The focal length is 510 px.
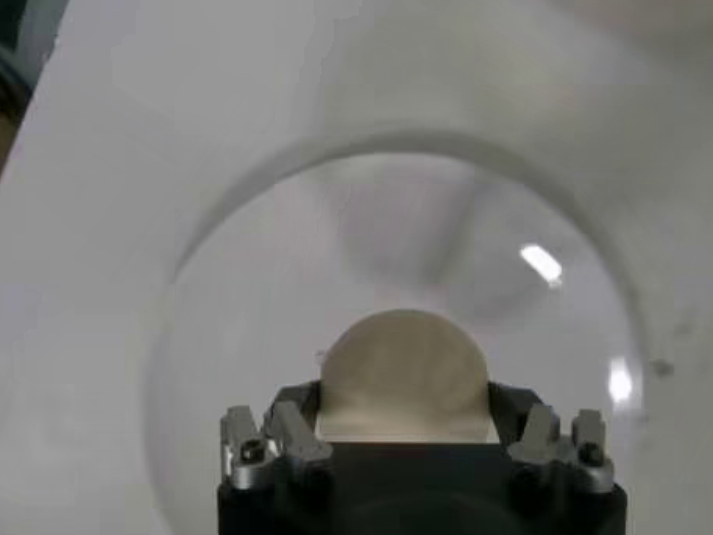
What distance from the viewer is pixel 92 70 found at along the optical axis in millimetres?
326

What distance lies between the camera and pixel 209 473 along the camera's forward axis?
35.6 centimetres

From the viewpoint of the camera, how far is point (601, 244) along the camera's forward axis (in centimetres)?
35.0

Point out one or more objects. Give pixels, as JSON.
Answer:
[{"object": "cream-white round dough bun", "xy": [403, 375]}]

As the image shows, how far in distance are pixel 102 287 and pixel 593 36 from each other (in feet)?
1.196

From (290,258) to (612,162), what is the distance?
9.01 inches

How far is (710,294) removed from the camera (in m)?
0.359

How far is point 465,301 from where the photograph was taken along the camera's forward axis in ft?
1.140

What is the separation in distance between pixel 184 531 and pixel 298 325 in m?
0.163

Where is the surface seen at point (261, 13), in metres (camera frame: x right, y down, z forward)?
(-0.060, -0.160, 0.326)

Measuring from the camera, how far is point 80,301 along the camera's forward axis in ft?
1.116

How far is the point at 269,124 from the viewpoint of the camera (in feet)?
1.093

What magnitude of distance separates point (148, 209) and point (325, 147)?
4.76 inches

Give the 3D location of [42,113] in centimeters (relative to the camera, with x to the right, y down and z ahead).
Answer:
(-19.6, -9.6, 32.8)

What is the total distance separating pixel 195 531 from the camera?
0.353 m
